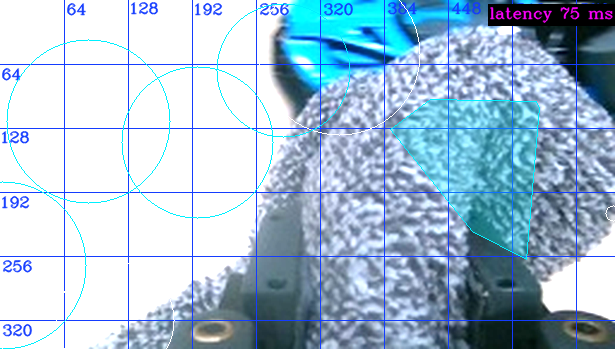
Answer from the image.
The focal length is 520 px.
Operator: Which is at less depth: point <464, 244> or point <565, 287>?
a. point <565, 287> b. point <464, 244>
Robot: b
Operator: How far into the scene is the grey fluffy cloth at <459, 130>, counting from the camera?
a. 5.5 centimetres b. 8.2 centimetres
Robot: b
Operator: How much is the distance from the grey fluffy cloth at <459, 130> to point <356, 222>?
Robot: 2.3 centimetres
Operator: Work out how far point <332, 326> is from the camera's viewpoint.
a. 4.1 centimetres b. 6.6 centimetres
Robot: b
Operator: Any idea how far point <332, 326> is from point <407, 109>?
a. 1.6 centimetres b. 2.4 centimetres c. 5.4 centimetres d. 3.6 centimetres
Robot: d
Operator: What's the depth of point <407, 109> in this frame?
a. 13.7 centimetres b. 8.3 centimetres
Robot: b
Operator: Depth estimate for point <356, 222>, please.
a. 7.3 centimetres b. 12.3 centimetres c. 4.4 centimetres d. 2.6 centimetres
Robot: a
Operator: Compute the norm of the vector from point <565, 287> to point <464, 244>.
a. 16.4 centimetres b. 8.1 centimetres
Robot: b
